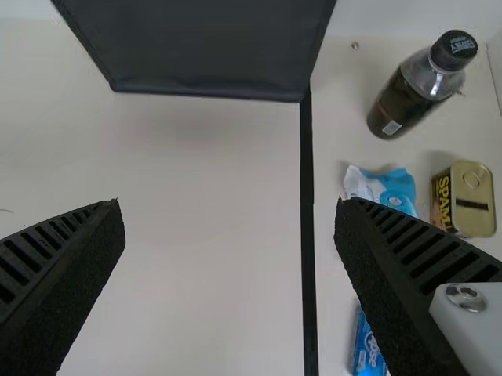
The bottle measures 7 centimeters across.
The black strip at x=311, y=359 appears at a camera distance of 37 centimeters.
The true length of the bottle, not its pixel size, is 17 centimeters.
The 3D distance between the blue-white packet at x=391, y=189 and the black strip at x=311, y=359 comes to 24 centimeters.
